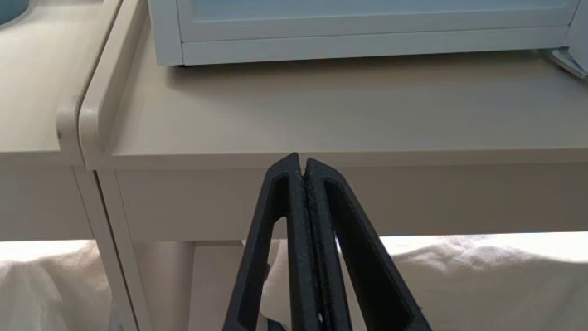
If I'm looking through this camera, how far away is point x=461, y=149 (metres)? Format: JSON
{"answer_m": 0.416}

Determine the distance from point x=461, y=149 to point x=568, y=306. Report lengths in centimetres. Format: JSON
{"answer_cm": 42.4}

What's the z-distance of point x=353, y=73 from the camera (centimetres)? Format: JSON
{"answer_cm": 48.6}

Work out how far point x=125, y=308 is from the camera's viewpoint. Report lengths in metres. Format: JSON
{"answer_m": 0.529}

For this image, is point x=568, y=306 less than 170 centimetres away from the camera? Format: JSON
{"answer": true}

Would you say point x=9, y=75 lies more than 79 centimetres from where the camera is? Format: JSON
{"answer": false}

